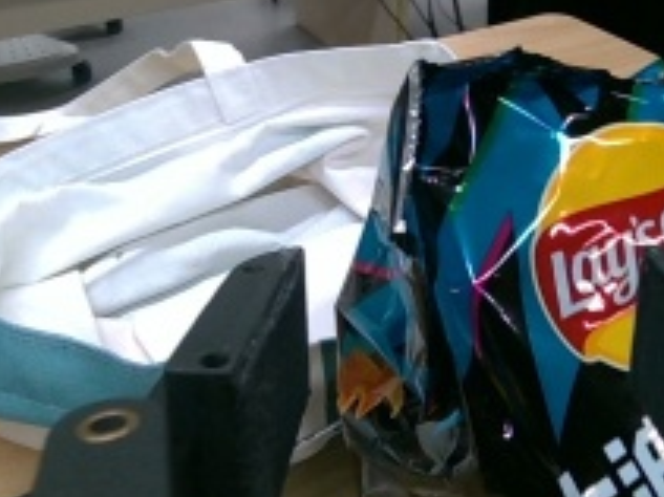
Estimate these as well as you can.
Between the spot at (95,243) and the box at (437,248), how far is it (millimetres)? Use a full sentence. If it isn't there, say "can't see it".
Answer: can't see it
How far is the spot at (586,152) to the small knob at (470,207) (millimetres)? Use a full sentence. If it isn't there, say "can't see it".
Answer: can't see it
